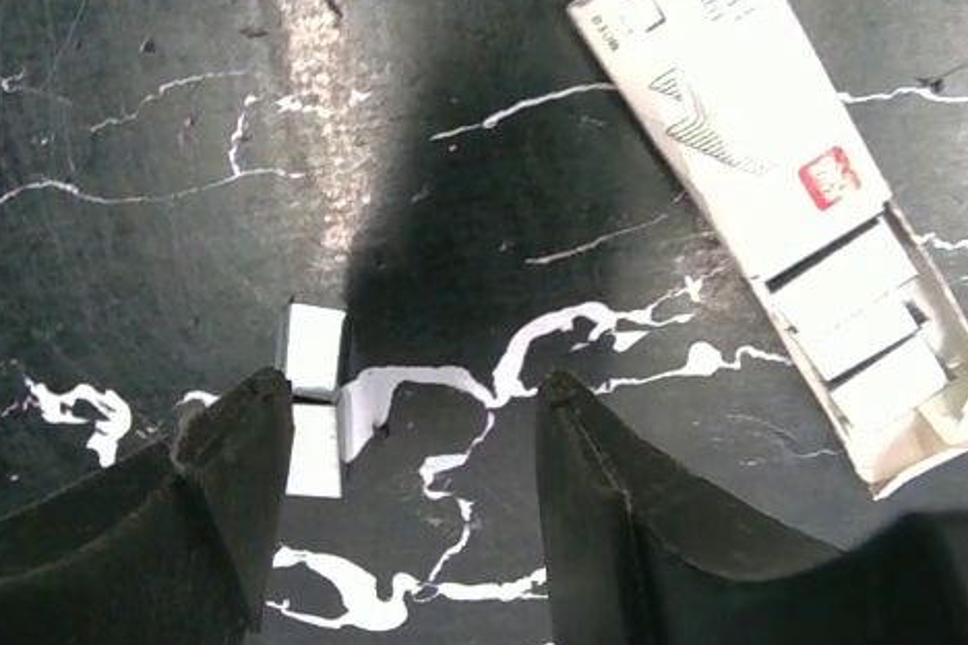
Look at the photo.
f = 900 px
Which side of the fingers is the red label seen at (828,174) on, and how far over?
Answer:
Right 6.8 centimetres.
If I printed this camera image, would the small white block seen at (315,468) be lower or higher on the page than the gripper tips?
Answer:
Lower.
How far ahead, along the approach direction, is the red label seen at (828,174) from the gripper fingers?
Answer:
2.2 centimetres.
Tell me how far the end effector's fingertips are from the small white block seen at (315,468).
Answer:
5.0 centimetres.
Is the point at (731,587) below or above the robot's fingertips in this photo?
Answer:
Below.
